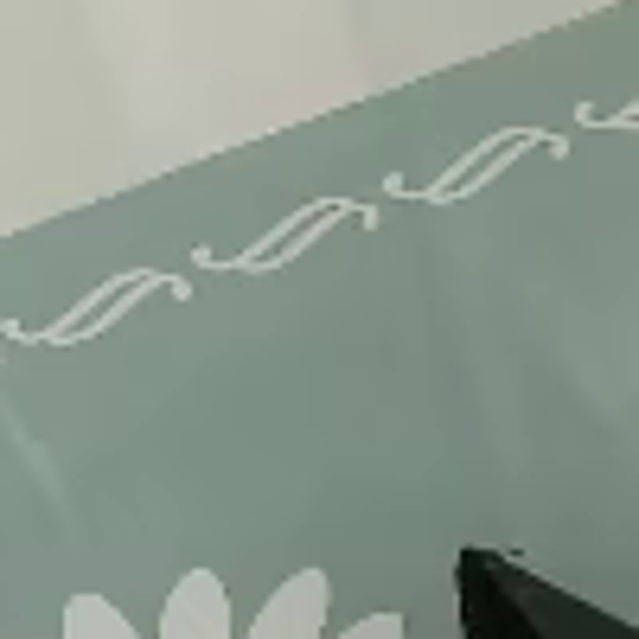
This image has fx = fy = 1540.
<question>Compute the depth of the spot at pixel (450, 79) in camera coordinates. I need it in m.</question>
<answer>0.260 metres</answer>
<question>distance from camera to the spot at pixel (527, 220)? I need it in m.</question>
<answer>0.273 metres</answer>
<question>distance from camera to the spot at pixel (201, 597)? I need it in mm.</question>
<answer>287 millimetres</answer>
